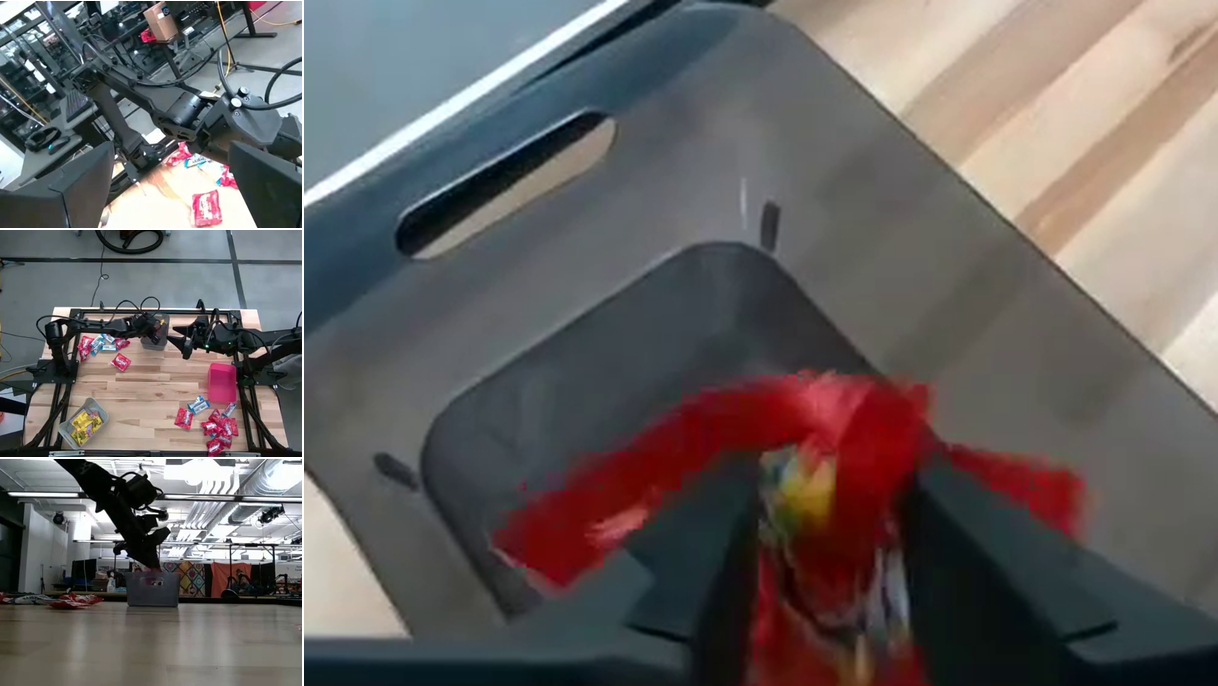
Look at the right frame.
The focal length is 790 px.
Operator question: how far should I jog the arm left/right and up/down to center on the red candy packet near <820, 479> in mm?
=> left: 3 millimetres; up: 7 millimetres
How far does the red candy packet near <820, 479> lie from the point of view of this shot in mm?
=> 98 millimetres
